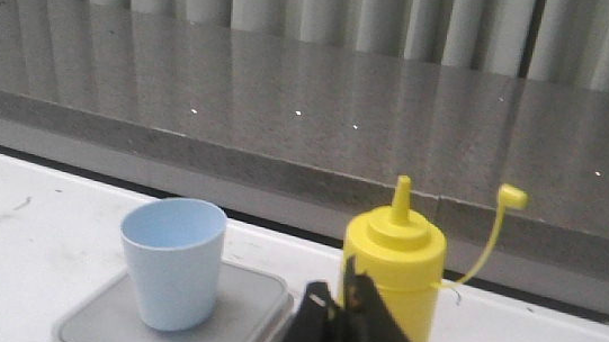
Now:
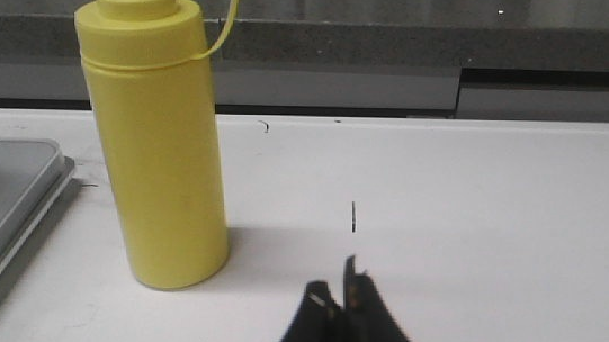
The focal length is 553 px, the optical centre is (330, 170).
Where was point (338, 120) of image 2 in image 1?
[530, 309]
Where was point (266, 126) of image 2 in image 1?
[458, 297]
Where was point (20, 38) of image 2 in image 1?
[275, 176]
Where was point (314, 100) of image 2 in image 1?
[510, 283]
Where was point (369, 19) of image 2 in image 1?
[584, 224]
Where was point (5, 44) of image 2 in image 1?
[262, 177]
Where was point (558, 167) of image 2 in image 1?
out of view
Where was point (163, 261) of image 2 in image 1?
out of view
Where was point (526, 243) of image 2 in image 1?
out of view
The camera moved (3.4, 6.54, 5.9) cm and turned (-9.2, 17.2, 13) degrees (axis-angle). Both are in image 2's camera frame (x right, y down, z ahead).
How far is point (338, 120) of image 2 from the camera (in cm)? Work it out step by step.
In image 1: (530, 309)
Lens distortion: small
With the camera's turn undone = (530, 309) rotated by (9.2, -17.2, -13) degrees = (369, 186)
Parallax in y = 186 - 120 = 66 px
Pixels from centre = 186 - 170 = 16 px
Depth = (focal length × move down - pixels from centre × move ahead) / parallax = (553 × 6.54 - 16 × 5.9) / 66 = (3616.62 - 94.4) / 66 = 3522.22 / 66 = 53.4 cm
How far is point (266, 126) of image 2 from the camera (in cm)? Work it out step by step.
In image 1: (458, 297)
Lens distortion: small
With the camera's turn undone = (458, 297) rotated by (9.2, -17.2, -13) degrees = (304, 192)
Parallax in y = 192 - 126 = 66 px
Pixels from centre = 192 - 170 = 22 px
Depth = (focal length × move down - pixels from centre × move ahead) / parallax = (553 × 6.54 - 22 × 5.9) / 66 = (3616.62 - 129.8) / 66 = 3486.82 / 66 = 52.8 cm
